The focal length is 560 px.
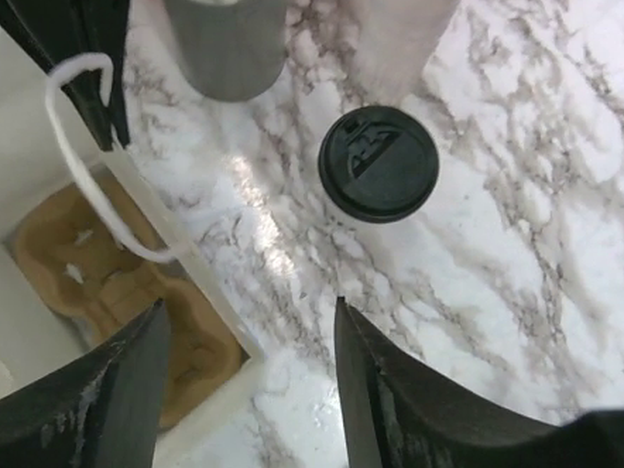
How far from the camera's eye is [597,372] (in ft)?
1.676

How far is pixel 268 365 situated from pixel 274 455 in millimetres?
77

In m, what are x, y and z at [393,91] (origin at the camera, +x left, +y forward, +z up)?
(-0.075, 0.526, 0.133)

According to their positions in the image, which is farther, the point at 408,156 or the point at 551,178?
the point at 551,178

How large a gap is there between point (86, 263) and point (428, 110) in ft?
1.141

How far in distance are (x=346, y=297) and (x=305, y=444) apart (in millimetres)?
134

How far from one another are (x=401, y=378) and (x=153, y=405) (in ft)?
0.207

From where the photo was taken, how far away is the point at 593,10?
1.929 ft

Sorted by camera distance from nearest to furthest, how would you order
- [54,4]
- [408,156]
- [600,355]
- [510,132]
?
[54,4] → [408,156] → [600,355] → [510,132]

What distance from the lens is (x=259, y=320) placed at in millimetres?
498

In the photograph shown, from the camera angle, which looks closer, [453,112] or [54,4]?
[54,4]

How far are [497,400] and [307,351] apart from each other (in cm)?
17.5

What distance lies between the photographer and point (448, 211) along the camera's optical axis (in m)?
0.532

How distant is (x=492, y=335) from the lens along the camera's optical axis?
1.676 feet

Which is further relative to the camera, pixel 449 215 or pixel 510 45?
pixel 510 45

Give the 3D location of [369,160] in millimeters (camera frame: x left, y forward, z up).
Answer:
(-42, 413, 54)

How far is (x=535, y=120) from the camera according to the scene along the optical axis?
1.831 feet

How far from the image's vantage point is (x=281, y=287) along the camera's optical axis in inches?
19.91

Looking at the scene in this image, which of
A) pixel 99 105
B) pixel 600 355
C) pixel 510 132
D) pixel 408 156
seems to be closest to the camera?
pixel 99 105

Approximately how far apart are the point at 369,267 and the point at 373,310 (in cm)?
3.9

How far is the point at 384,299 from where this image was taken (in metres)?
0.510

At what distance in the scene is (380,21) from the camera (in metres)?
0.434

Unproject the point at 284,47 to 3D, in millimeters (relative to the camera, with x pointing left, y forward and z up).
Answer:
(26, 526, 176)
